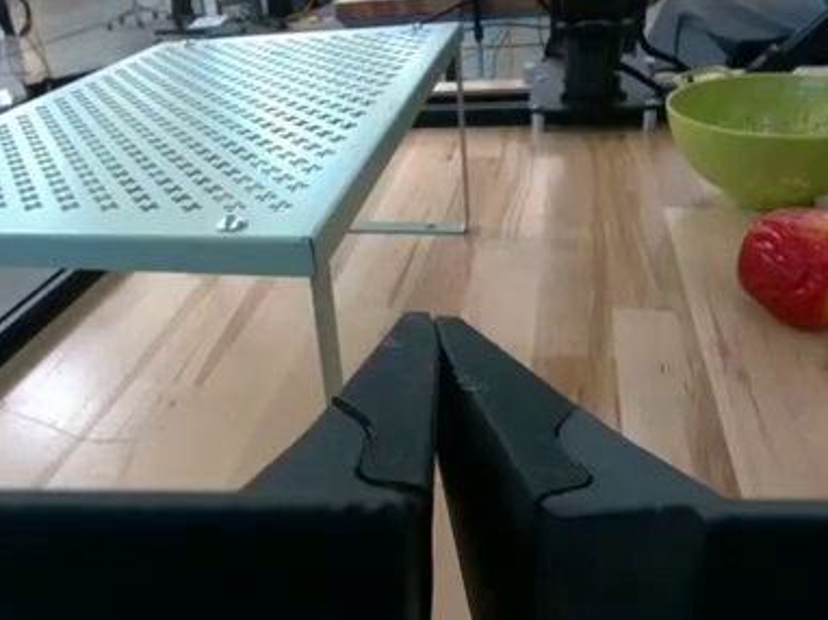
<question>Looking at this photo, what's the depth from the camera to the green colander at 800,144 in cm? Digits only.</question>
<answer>42.9</answer>
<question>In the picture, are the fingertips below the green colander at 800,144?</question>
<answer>yes</answer>
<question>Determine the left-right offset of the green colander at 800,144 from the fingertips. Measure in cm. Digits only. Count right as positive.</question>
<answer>+25.7</answer>
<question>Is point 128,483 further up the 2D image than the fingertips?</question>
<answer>no</answer>
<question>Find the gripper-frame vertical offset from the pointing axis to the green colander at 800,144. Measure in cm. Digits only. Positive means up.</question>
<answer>-3.8</answer>
